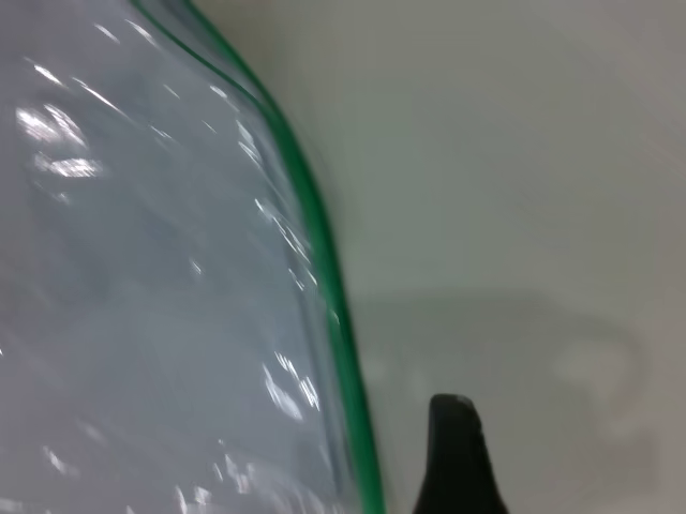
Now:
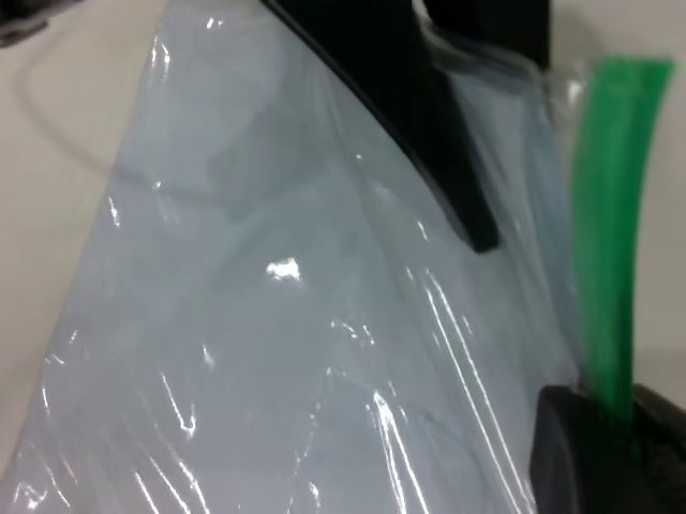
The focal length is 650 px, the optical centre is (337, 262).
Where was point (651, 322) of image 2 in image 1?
[376, 106]
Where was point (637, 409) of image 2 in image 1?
on the gripper
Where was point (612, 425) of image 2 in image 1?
on the gripper
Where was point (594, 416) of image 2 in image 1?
on the gripper
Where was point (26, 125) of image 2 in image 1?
out of view
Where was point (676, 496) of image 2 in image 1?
on the gripper
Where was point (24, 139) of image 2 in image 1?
out of view
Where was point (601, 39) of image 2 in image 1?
out of view
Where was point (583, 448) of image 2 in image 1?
on the gripper
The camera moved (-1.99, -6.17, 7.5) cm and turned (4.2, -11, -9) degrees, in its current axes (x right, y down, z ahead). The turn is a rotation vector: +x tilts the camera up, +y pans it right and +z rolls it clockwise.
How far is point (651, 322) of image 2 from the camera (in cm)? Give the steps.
In image 1: (376, 106)
Lens distortion: small
With the camera's turn undone = (376, 106) rotated by (-4.2, 11, 9) degrees = (523, 169)
Shift in y = 169 - 322 = -153 px
Pixels from centre = 169 - 262 = -93 px
Depth = (focal length * move down - pixels from centre * move ahead) / shift = (650 * (-6.17) - (-93) * 7.5) / (-153) = (-4010.5 - (-697.5)) / (-153) = -3313 / (-153) = 21.7 cm
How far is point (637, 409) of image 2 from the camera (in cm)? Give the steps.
In image 1: it moves with the camera, so can't triangulate
Depth ≈ 11.5 cm
